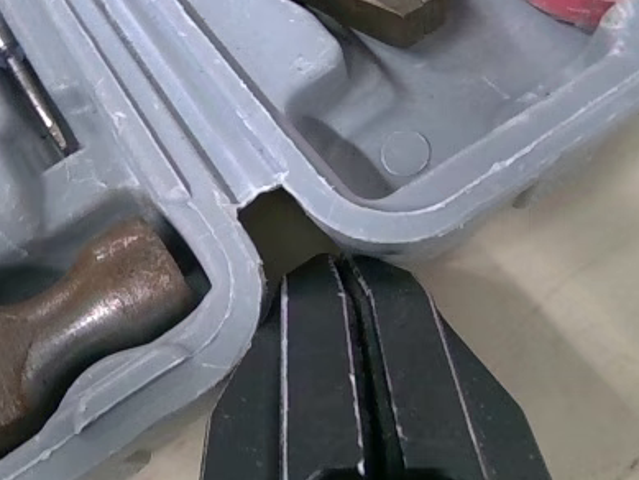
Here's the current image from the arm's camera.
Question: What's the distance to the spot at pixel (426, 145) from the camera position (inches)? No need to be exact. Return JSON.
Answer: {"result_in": 4}

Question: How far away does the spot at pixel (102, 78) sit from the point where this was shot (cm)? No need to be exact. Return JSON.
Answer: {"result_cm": 10}

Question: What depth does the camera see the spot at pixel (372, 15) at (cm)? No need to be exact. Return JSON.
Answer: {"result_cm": 10}

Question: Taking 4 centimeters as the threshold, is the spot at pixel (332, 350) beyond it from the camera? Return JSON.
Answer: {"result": true}

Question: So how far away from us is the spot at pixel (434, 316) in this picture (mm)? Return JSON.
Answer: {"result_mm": 82}

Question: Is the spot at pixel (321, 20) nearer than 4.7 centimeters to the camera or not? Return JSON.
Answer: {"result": false}

